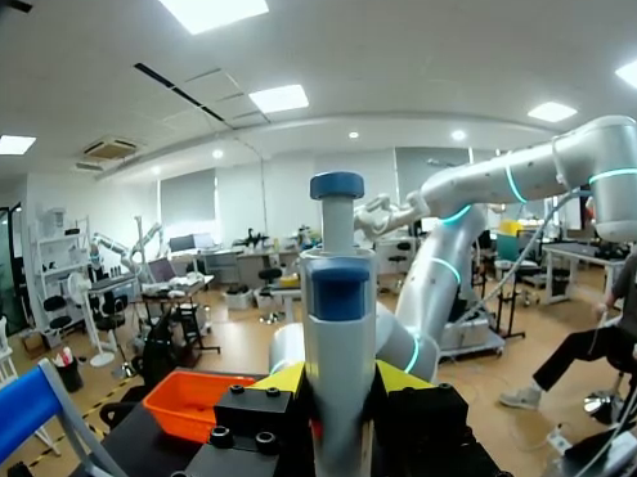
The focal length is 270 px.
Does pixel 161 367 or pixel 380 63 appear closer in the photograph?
pixel 161 367

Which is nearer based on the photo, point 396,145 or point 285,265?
point 285,265

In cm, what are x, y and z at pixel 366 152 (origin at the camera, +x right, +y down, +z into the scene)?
(88.5, -166.0, 500.0)

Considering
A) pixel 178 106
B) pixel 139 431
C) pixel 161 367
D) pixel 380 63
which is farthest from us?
pixel 178 106

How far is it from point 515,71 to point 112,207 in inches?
264.88

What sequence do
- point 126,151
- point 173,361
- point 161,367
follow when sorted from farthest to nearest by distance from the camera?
point 126,151, point 173,361, point 161,367

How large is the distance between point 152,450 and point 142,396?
89.8 cm

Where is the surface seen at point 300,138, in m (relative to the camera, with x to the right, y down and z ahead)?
(-0.303, -1.611, 4.177)

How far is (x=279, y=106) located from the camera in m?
3.00

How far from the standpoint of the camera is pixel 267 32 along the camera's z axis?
162.5 centimetres

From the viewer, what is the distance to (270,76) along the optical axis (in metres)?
2.34

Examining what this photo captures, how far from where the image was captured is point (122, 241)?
4.63 meters

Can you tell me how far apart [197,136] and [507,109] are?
4514mm

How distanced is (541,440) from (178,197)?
253.75 inches

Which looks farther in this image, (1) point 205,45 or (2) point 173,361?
(1) point 205,45

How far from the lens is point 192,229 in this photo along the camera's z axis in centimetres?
529.6

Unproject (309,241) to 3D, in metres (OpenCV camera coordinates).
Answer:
(-0.133, 0.038, 4.071)

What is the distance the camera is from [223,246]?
5.26 meters

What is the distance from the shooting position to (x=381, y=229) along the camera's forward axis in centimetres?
169.4

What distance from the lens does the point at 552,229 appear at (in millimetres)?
3278

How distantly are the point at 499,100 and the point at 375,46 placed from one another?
1.96m

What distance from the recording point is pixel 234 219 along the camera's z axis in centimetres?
522.8

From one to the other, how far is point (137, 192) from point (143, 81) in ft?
13.82
